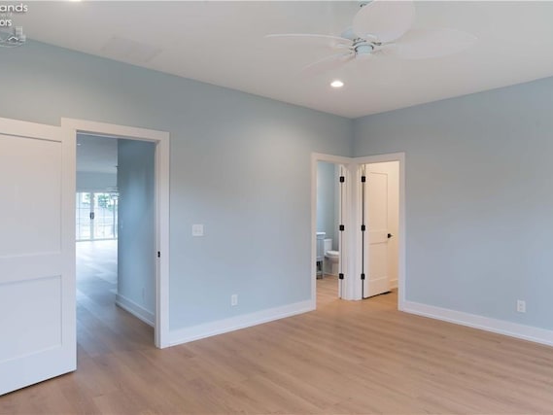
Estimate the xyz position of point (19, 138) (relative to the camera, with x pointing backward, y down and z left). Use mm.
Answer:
(-2787, -519, 1926)

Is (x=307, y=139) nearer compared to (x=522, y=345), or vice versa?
(x=522, y=345)

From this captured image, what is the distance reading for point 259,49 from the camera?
3.03 meters

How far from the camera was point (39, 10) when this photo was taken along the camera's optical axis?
97.1 inches

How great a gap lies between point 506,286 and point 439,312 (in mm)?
870

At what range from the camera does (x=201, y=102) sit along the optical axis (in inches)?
154

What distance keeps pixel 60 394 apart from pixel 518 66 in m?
4.74

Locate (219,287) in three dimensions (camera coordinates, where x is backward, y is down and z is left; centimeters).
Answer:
(-403, 88, 63)

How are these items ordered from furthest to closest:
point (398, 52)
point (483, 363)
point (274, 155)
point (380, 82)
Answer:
point (274, 155) > point (380, 82) > point (483, 363) > point (398, 52)

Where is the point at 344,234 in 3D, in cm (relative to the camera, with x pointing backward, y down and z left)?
(-548, 41, -103)

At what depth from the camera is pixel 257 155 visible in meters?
4.38

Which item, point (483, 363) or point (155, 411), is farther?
point (483, 363)

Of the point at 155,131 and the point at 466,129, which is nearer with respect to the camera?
the point at 155,131

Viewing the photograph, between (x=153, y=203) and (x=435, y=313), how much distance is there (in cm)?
375

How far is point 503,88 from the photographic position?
3934 mm

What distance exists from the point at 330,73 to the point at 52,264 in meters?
2.99

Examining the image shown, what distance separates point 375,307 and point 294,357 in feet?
6.80

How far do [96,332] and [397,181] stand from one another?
189 inches

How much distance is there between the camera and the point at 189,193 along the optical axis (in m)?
3.80

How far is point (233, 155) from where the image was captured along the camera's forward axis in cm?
417

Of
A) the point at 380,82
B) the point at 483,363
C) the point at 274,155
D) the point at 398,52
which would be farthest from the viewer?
the point at 274,155

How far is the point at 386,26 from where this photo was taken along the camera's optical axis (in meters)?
1.83

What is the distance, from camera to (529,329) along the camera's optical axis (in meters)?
3.76
